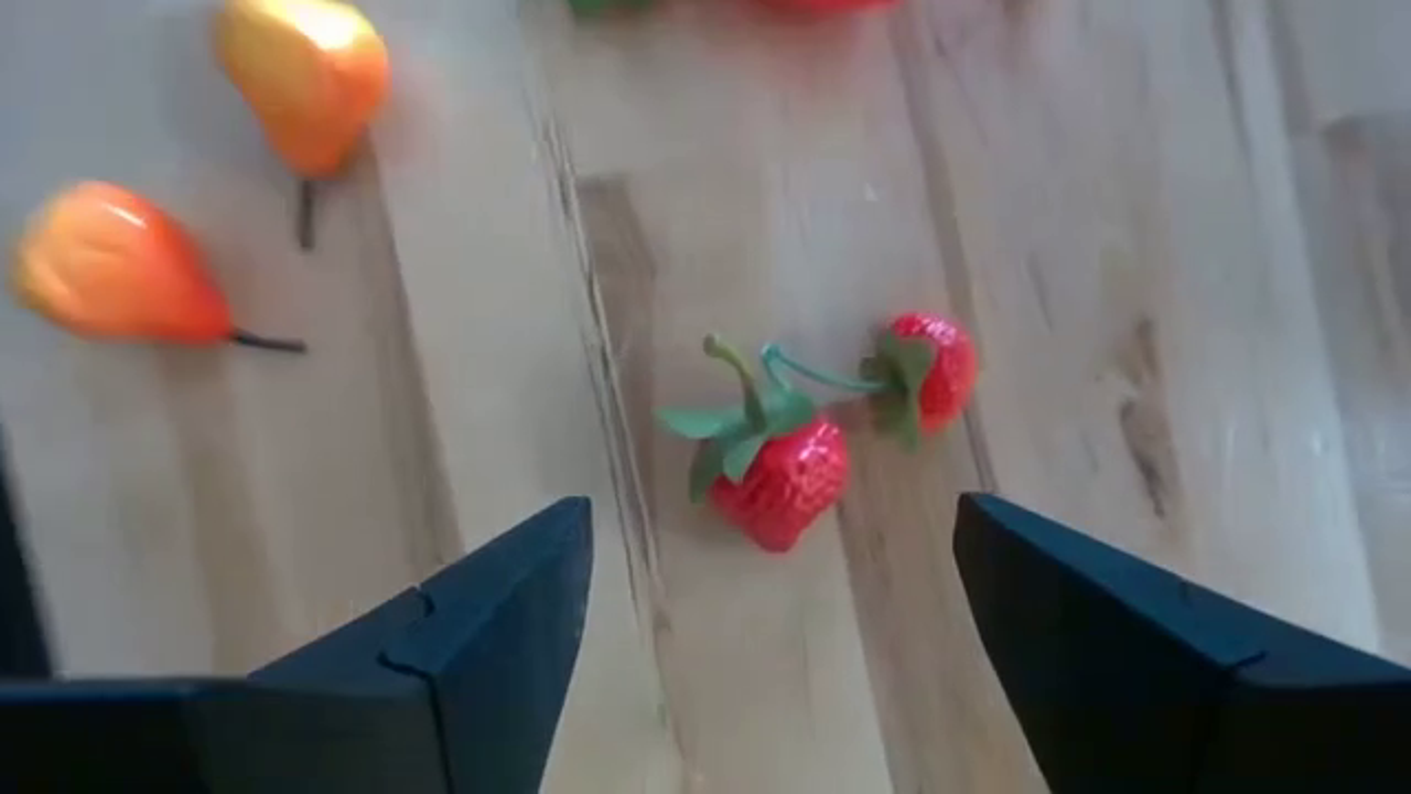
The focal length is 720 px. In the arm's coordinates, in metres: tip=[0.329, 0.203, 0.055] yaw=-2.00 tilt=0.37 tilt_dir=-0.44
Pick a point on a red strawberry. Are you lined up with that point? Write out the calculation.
Red strawberry: at (922, 362)
Going straight down, the gripper lands at: (772, 491)
Gap right in the image ≈ 0.032 m
Gap up in the image ≈ 0.026 m
Image right, in the arm's axes = (cos(yaw), sin(yaw)) = (cos(-2.00), sin(-2.00)) = (-0.416, -0.909)
Image up, in the arm's axes = (-sin(yaw), cos(yaw)) = (0.909, -0.416)
Move = gap right * image right + gap up * image up = 0.032 * (-0.416, -0.909) + 0.026 * (0.909, -0.416) = (0.010, -0.040) m
Goal = tip + move = (0.329, 0.203) + (0.010, -0.040) = (0.339, 0.163) m
Length of the move = sqrt(0.010^2 + (-0.040)^2) = 0.041 m
Lined up (within 0.02 m)? 0.041 >= 0.02, so no
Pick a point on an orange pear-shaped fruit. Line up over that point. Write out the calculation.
Orange pear-shaped fruit: at (111, 274)
Going straight down, the gripper lands at: (772, 491)
Gap right in the image ≈ -0.127 m
Gap up in the image ≈ 0.042 m
Image right, in the arm's axes = (cos(yaw), sin(yaw)) = (cos(-2.00), sin(-2.00)) = (-0.416, -0.909)
Image up, in the arm's axes = (-sin(yaw), cos(yaw)) = (0.909, -0.416)
Move = gap right * image right + gap up * image up = -0.127 * (-0.416, -0.909) + 0.042 * (0.909, -0.416) = (0.091, 0.098) m
Goal = tip + move = (0.329, 0.203) + (0.091, 0.098) = (0.420, 0.301) m
Length of the move = sqrt(0.091^2 + 0.098^2) = 0.134 m
Lined up before the move (within 0.02 m)? 0.134 >= 0.02, so no
